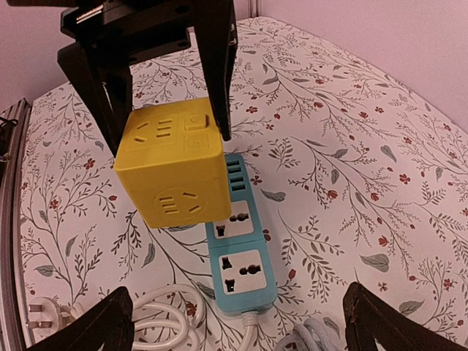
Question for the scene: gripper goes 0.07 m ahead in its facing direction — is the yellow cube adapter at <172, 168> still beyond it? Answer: No.
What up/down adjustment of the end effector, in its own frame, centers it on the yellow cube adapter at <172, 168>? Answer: The gripper should go 0.038 m up.
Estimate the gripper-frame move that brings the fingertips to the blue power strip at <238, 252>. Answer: Go 0.002 m right, 0.056 m down and 0.092 m forward.
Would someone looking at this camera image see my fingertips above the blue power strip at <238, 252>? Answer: No.
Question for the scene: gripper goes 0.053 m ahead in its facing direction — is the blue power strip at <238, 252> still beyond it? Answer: Yes.
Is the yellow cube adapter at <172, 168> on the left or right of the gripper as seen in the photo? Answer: Left, judging by the image.
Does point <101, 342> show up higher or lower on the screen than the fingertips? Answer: Point <101, 342> is lower in the image.
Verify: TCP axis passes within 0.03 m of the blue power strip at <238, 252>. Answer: No.
